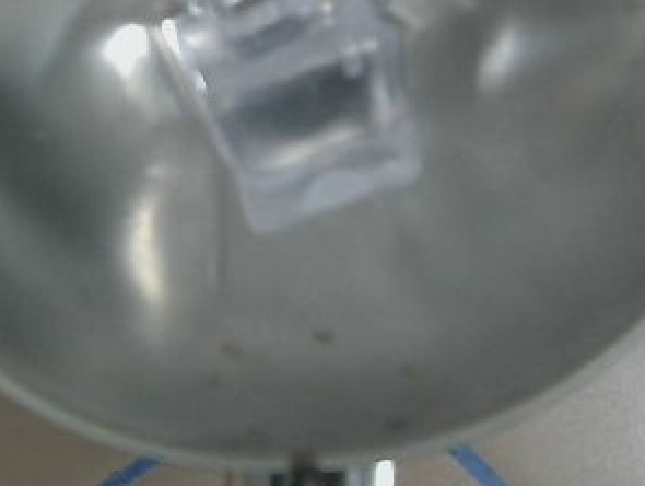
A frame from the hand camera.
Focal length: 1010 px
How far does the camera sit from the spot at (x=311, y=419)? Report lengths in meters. 0.117 m or so.
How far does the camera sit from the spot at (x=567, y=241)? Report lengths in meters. 0.141 m or so.
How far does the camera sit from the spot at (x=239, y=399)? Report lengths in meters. 0.119 m or so.
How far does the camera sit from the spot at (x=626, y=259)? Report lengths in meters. 0.141 m or so.
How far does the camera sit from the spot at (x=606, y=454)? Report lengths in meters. 0.536 m or so.
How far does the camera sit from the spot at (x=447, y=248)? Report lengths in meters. 0.137 m or so.
